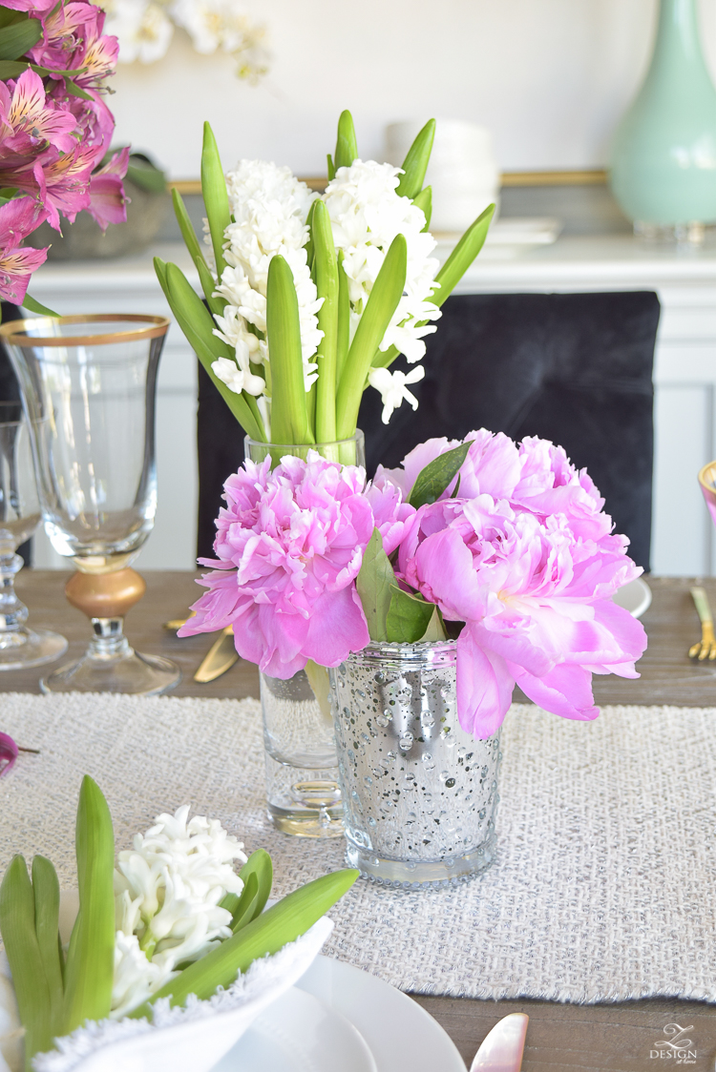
(1) Which is closer to where the photo was taken from, the white hyacinth bloom seen at (256, 250) or the green leaf seen at (93, 914)?
Solution: green leaf
(2) Compute the depth of the silver metallic container in camera coordinates. Measure in metres. Leave out the unit.
Solution: 0.772
(3) what is distance of the pink peony flower seen at (525, 582) to the camera
Measure in metres. Leave out the unit.
Solution: 0.709
(4) i need the depth for the point at (302, 556)
Measure in metres. Leave out the unit.
Solution: 0.730
(5) Find the depth of the point at (15, 26). Measure in metres. Leave out the unit.
Solution: 0.829
